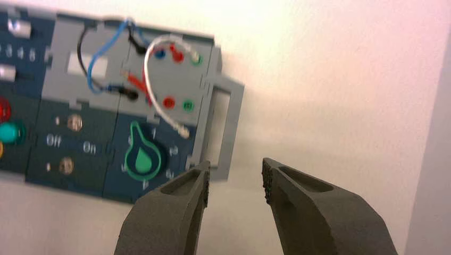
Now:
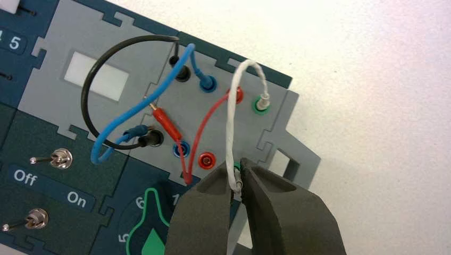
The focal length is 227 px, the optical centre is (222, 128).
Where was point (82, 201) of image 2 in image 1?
[93, 149]
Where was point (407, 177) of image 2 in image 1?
[333, 99]
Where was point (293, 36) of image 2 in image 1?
[224, 16]
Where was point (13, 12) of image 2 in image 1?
[28, 38]
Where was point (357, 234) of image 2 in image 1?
[306, 151]
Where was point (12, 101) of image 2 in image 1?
[36, 93]
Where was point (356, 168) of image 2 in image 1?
[293, 101]
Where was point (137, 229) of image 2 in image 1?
[130, 152]
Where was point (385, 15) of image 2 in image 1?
out of view
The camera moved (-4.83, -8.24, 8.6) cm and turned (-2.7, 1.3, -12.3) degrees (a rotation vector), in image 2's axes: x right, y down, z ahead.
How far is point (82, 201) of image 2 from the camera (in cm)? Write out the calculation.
Same point in image 1: (93, 149)
Lens distortion: small
With the camera's turn undone = (93, 149) rotated by (2.7, -1.3, 12.3) degrees = (86, 110)
Parallax in y = 110 - 201 = -91 px
Pixels from centre = 110 - 128 = -18 px
Depth = (focal length × move down - pixels from centre × move ahead) / parallax = (227 × (-8.24) - (-18) × 8.6) / (-91) = (-1870.48 - (-154.8)) / (-91) = -1715.68 / (-91) = 18.9 cm
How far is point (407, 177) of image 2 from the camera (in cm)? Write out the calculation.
Same point in image 1: (333, 99)
Lens distortion: small
With the camera's turn undone = (333, 99) rotated by (2.7, -1.3, 12.3) degrees = (332, 112)
Parallax in x = 332 - 407 = -75 px
Pixels from centre = 332 - 222 = 110 px
Depth = (focal length × move right - pixels from centre × move ahead) / parallax = (227 × (-4.83) - 110 × 8.6) / (-75) = (-1096.41 - 946) / (-75) = -2042.41 / (-75) = 27.2 cm
